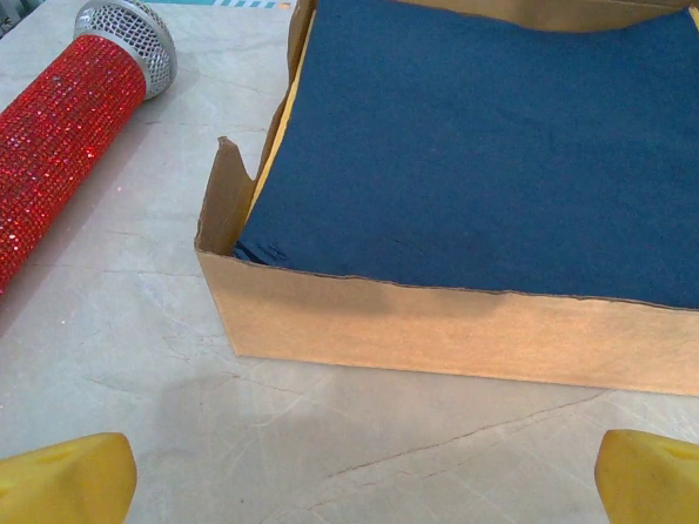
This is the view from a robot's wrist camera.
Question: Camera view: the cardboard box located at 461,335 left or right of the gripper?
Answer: right

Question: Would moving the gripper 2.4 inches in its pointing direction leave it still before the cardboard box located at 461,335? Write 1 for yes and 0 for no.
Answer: 0

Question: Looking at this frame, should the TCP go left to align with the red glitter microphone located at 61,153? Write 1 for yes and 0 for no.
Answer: 1

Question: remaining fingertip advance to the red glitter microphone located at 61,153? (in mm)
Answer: approx. 128 millimeters

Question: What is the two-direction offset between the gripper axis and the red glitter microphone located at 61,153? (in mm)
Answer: 126 millimeters left and 37 millimeters up

